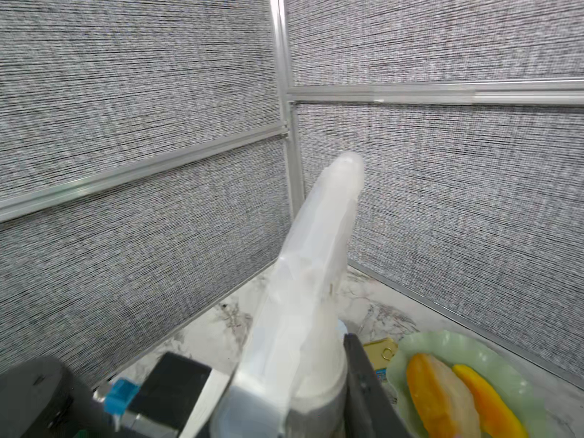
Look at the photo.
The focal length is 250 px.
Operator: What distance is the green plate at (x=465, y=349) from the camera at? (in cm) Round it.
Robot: ~47 cm
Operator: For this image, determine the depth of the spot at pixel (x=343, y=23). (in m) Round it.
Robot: ~0.53 m
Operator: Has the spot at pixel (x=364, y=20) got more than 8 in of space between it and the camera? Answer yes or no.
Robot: Yes
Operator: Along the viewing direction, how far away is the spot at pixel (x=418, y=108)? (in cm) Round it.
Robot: ~47 cm
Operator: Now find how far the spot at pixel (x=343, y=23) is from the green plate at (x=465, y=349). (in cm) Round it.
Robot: ~68 cm
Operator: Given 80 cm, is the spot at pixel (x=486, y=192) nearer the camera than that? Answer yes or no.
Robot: Yes
